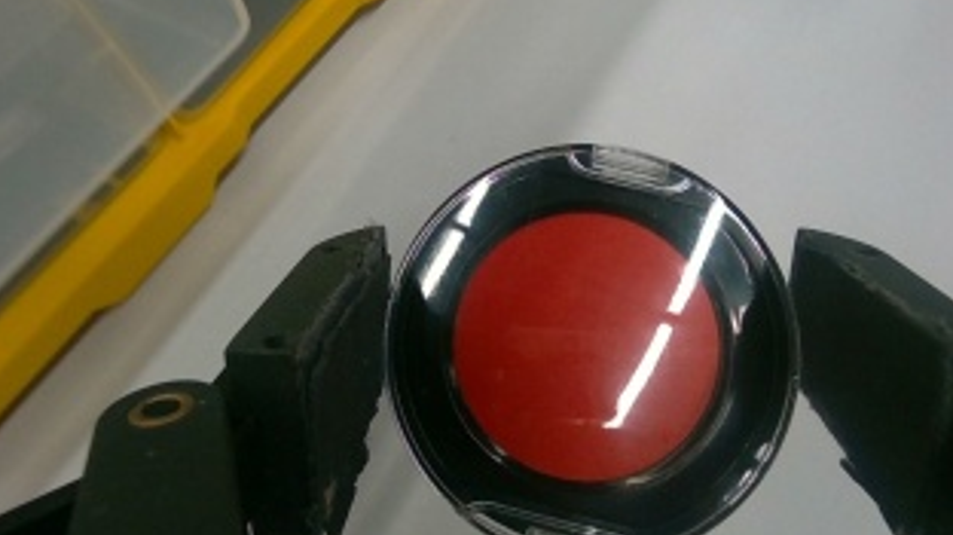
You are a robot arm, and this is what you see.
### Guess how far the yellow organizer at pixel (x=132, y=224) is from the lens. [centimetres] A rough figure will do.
24 centimetres

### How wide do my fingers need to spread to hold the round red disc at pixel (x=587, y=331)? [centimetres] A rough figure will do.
3 centimetres

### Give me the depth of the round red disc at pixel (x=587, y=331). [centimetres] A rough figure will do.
8 centimetres

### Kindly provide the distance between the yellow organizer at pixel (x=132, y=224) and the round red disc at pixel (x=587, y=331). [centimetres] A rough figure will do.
21 centimetres

